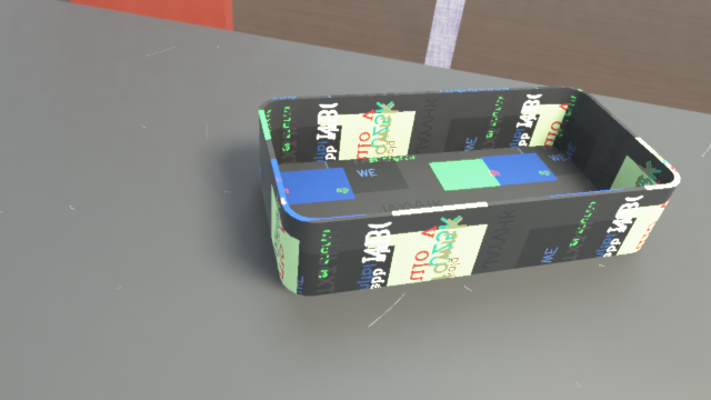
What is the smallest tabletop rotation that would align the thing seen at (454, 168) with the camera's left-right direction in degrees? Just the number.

15

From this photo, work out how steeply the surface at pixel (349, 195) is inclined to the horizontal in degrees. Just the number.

0

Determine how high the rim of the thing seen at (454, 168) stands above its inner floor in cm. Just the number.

4

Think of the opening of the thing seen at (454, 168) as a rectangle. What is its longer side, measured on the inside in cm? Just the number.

16

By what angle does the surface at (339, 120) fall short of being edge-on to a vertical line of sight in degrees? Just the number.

0

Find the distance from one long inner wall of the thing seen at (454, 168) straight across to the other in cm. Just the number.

8

